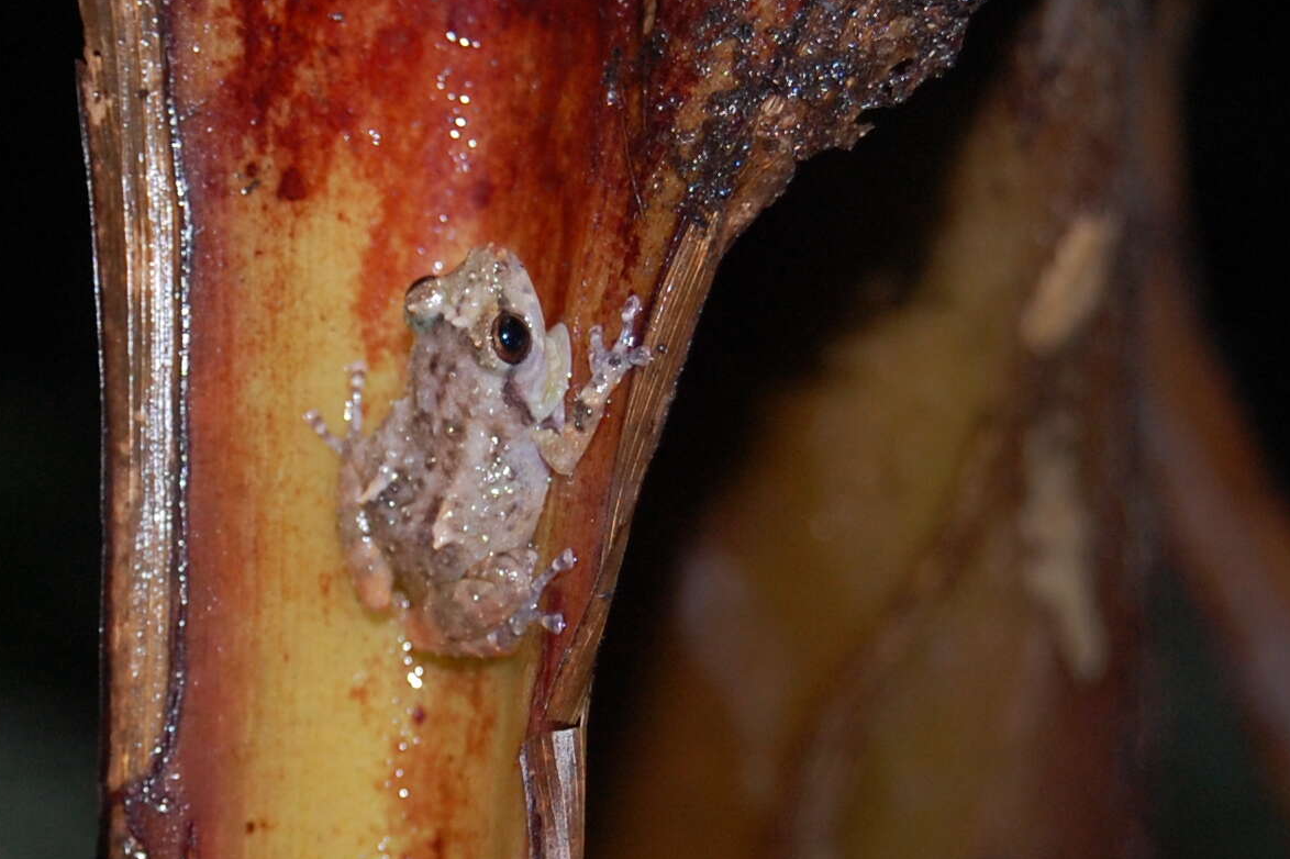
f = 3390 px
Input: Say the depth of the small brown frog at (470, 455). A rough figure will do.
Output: 19 cm
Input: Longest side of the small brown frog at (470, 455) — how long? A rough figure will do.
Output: 2 cm
